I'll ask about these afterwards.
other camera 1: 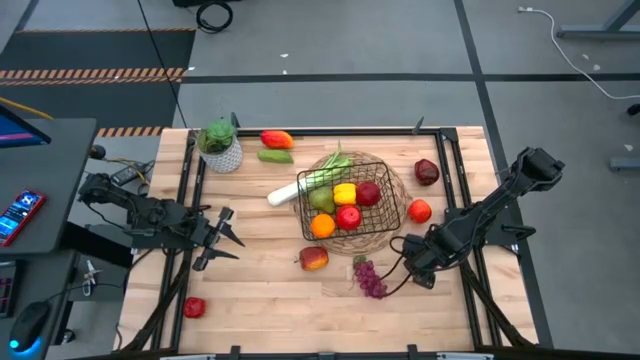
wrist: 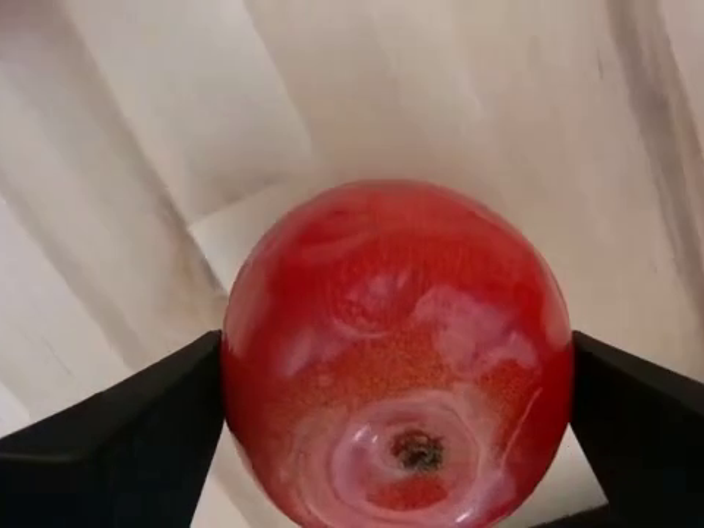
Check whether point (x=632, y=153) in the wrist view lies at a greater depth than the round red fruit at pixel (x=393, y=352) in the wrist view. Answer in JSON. {"value": true}
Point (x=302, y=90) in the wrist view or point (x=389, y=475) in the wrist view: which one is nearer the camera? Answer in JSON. {"value": "point (x=389, y=475) in the wrist view"}
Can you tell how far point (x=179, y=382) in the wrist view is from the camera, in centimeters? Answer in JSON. {"value_cm": 7.9}
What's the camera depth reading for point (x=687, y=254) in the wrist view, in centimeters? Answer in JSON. {"value_cm": 14.0}
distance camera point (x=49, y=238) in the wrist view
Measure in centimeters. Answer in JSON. {"value_cm": 14.3}
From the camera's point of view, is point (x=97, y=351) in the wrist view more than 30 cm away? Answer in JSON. {"value": false}
